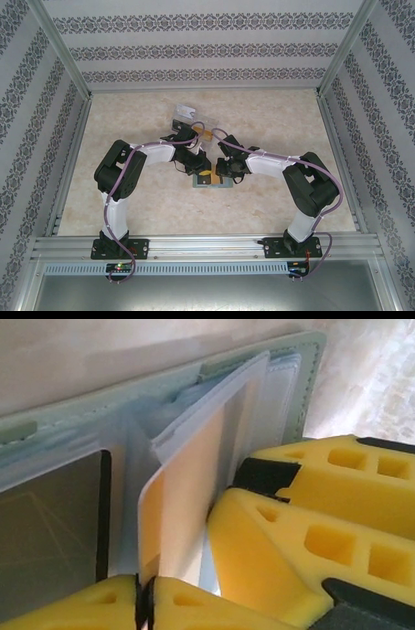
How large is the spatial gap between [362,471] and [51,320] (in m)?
0.093

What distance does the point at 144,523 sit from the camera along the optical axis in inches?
3.20

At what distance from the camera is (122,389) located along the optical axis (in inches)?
3.25

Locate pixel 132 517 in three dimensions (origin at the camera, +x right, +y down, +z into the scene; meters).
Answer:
(-0.017, 0.010, 0.098)

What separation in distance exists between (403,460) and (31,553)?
10.3cm

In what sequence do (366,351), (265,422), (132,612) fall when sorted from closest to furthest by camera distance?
(132,612), (265,422), (366,351)

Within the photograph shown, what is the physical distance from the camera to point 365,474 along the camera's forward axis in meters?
0.124

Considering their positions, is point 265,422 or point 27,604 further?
point 265,422

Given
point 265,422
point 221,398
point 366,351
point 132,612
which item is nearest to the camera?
point 132,612

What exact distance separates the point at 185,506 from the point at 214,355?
1.44 inches

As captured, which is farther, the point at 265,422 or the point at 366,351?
the point at 366,351

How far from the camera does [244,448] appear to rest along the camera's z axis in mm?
127

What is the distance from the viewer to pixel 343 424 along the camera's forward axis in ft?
0.722

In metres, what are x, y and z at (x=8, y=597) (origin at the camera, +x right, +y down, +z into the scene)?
(-0.040, 0.025, 0.084)

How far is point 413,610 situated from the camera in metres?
0.086

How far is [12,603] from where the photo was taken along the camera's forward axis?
8.6 cm

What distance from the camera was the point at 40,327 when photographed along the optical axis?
0.206 feet

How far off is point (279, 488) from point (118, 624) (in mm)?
73

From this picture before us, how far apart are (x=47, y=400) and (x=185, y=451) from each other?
3.1 cm

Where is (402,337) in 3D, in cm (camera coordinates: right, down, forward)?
(9.6, -6.8, 22.5)

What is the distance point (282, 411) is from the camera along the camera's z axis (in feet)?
0.461

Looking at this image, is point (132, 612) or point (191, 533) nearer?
point (132, 612)
